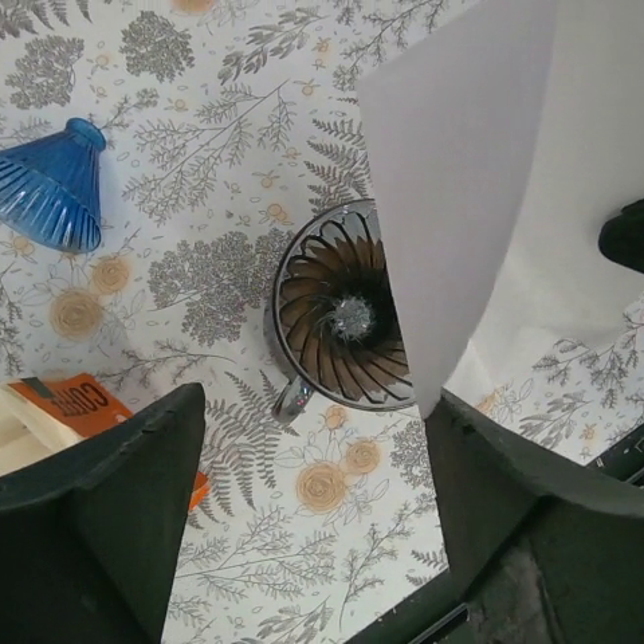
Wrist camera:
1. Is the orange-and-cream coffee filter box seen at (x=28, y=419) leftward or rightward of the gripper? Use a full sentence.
The lateral correction needed for the orange-and-cream coffee filter box is to the left.
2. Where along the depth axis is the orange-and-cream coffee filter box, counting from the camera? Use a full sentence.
The orange-and-cream coffee filter box sits 28.7 centimeters from the camera.
